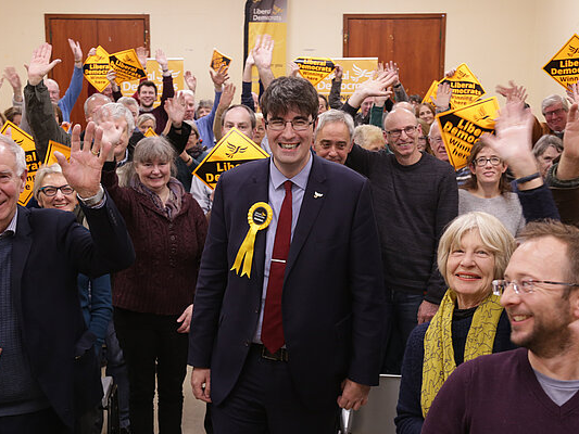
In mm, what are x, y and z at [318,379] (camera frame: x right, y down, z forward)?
(99, 550, 2361)

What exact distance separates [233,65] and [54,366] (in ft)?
30.7

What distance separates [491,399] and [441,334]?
0.59 meters

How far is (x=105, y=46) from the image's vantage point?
1141 centimetres

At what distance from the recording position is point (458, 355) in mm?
2208

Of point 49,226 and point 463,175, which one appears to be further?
point 463,175

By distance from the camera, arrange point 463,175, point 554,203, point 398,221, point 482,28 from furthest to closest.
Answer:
point 482,28, point 463,175, point 398,221, point 554,203

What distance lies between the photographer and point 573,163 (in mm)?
2236

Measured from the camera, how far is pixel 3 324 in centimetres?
231

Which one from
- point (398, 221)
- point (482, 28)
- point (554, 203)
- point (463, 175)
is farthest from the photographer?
point (482, 28)

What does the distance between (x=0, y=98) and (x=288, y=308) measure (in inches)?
414

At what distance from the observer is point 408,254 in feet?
11.6

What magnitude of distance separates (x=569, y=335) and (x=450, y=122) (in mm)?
3017

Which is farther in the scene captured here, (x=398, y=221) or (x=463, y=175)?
(x=463, y=175)

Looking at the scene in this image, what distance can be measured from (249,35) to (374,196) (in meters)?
8.02

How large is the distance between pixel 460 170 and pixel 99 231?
2.94 m

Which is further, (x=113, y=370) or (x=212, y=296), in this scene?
(x=113, y=370)

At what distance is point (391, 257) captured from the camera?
3583 millimetres

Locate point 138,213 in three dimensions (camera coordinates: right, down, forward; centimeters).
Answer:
(-73, -2, 335)

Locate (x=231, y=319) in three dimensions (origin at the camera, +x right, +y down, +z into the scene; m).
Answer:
(-0.20, 0.35, 2.37)

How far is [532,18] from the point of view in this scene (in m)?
11.0

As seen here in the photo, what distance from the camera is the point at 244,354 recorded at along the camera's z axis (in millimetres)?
2334

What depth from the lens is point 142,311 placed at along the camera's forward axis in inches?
132
